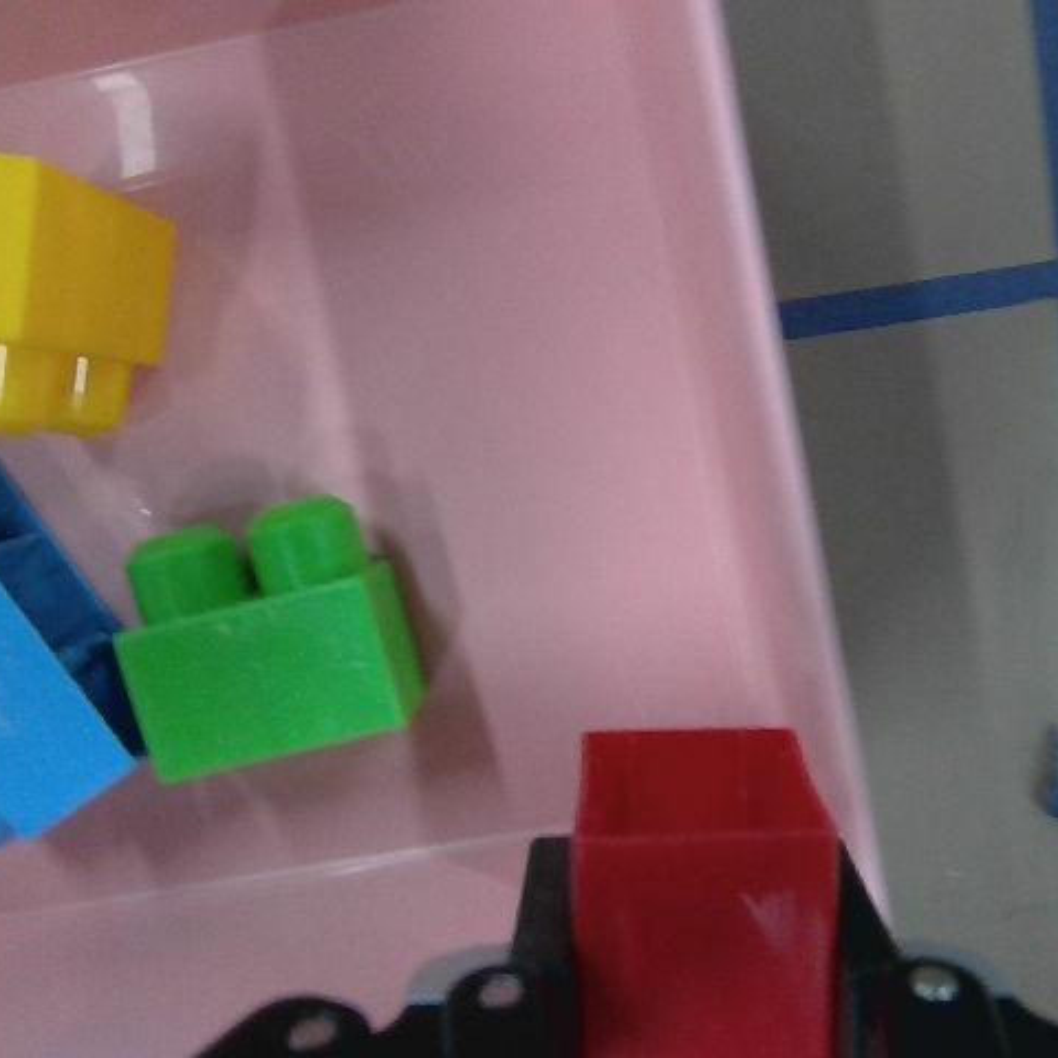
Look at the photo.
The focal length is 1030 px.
(1) If a person carried the red block at pixel (706, 869) to the yellow block at pixel (36, 274), would they be moving it farther from the camera or closer to the camera?
Solution: Farther
(2) Ignoring left and right, is the green block at pixel (276, 655) up or down from the yellow block at pixel (36, 274) in the picture?
Solution: Down
(3) To put the blue block at pixel (1, 616) where the red block at pixel (706, 869) is, should it go right or left in the photo?
Solution: Right
(4) How far should the blue block at pixel (1, 616) move left/right, up/down and forward/back, in the camera's frame, to reach where the yellow block at pixel (36, 274) is? Report lengths in centimetres.
Solution: 2.5 cm to the right, 7.6 cm up and 3.0 cm back
